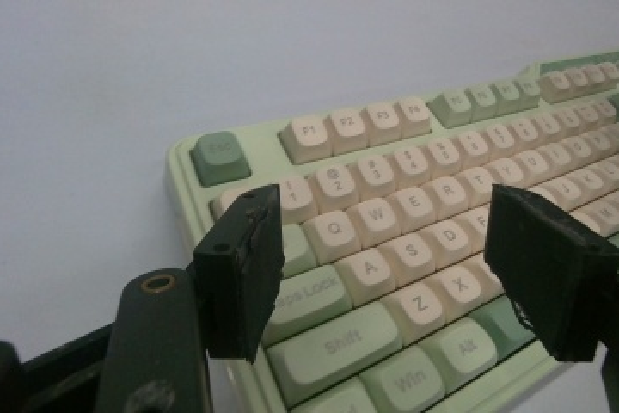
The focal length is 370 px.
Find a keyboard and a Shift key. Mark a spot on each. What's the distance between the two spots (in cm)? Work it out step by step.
Keyboard: pixel (396, 336), depth ≈ 11.8 cm
Shift key: pixel (325, 355), depth ≈ 11.1 cm
Gap across the image ≈ 2.2 cm
Depth gap = 11.8 − 11.1 = 0.7 cm
Distance = √(gap across the image² + depth gap²) = √(2.2² + 0.7²) = 2.3 cm
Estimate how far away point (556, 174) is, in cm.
19.1
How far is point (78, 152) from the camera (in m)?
0.176
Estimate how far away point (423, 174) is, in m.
0.164
